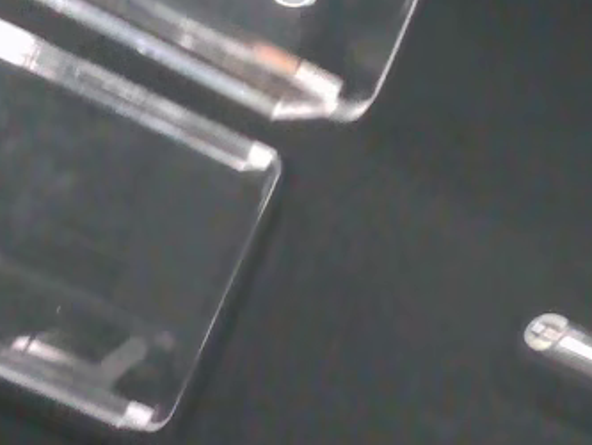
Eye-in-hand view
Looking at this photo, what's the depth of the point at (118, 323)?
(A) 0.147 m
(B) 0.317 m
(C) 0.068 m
B

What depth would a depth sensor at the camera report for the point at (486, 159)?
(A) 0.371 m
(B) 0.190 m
A

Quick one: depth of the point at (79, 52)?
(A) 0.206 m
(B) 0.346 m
B

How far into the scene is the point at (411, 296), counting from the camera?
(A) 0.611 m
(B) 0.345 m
B

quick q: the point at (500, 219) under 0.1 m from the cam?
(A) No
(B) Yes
A

